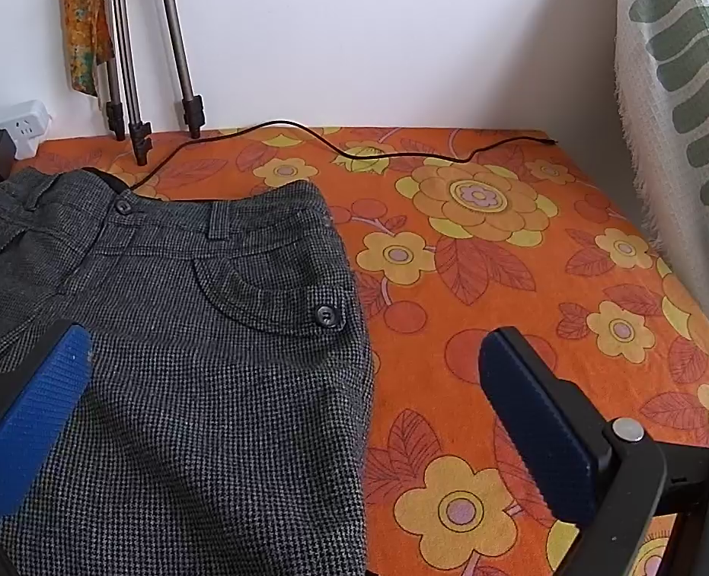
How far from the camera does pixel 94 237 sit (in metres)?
0.366

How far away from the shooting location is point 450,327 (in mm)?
356

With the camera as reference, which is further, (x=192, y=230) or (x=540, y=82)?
(x=540, y=82)

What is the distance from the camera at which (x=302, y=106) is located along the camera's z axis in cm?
58.4

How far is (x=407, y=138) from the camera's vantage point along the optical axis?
1.970 ft

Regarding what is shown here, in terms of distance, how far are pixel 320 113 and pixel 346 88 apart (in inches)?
1.92

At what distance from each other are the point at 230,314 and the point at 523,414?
266mm

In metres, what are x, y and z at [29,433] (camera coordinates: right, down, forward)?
(-0.060, 0.032, 0.072)

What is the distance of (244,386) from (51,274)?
196 mm

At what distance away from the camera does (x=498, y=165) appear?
22.10 inches

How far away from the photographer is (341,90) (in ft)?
1.894

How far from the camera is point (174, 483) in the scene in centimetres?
20.8

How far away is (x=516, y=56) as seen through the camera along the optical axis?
57.3cm

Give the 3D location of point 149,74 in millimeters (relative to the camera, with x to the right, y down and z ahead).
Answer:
(-262, -270, 518)

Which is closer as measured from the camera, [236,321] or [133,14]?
[236,321]

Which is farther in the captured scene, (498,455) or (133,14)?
(133,14)

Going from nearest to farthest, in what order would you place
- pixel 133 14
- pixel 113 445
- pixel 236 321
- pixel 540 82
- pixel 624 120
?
pixel 113 445 → pixel 236 321 → pixel 133 14 → pixel 624 120 → pixel 540 82

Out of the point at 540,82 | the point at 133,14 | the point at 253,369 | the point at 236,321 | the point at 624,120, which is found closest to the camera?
the point at 253,369

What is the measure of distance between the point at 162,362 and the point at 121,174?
31.7 centimetres

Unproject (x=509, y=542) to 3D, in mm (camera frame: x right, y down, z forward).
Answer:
(93, 150, 234)

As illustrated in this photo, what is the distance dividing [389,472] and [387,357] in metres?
0.090

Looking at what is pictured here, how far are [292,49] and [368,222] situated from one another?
10.24 inches

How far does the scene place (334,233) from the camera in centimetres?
39.5
